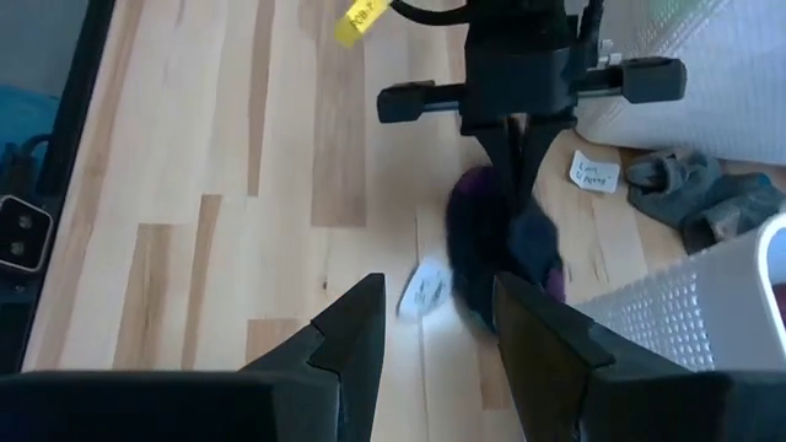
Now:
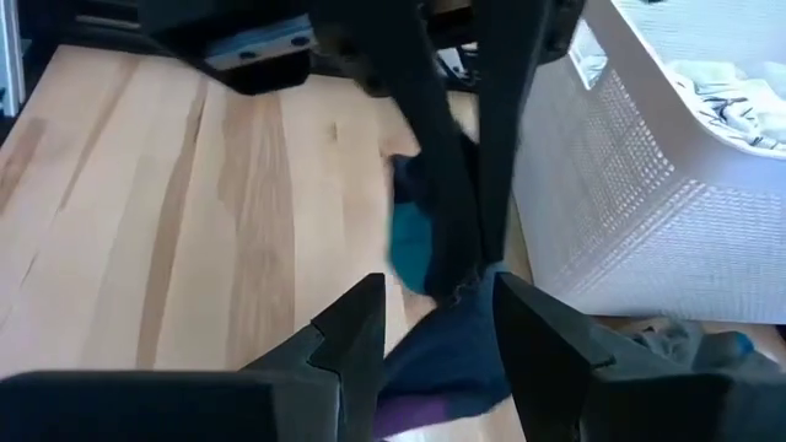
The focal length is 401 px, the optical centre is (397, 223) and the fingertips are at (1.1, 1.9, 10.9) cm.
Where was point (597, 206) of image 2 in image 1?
[638, 23]
